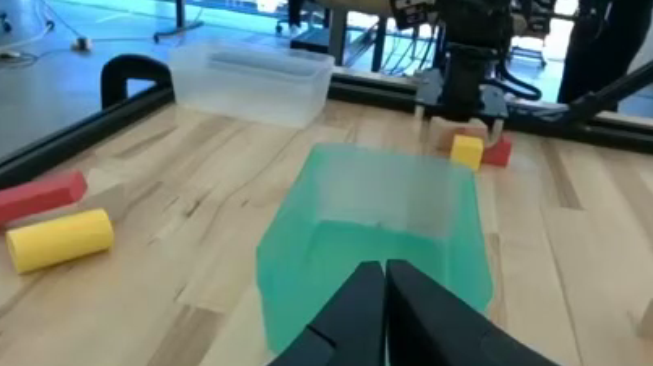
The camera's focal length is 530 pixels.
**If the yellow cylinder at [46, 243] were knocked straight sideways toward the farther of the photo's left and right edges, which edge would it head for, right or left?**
right

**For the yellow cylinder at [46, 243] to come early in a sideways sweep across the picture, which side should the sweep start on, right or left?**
left

